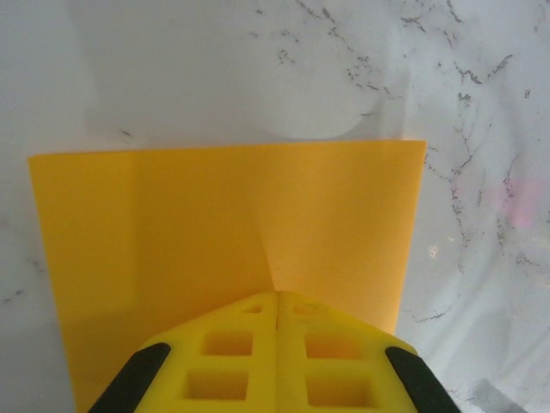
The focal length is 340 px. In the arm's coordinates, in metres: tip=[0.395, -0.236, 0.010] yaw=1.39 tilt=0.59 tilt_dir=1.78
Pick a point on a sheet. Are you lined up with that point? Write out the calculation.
Sheet: at (223, 232)
Going straight down, the gripper lands at: (277, 310)
Error right in the image ≈ -0.015 m
Error up in the image ≈ 0.028 m
Image right, in the arm's axes = (cos(yaw), sin(yaw)) = (cos(1.39), sin(1.39)) = (0.180, 0.984)
Image up, in the arm's axes = (-sin(yaw), cos(yaw)) = (-0.984, 0.180)
Move = error right × image right + error up × image up = -0.015 × (0.180, 0.984) + 0.028 × (-0.984, 0.180) = (-0.030, -0.010) m
New position = tip + move = (0.395, -0.236) + (-0.030, -0.010) = (0.365, -0.246) m
Length of the move = √((-0.030)² + (-0.010)²) = 0.032 m
Lined up (within 0.02 m)? 0.032 ≥ 0.02, so no
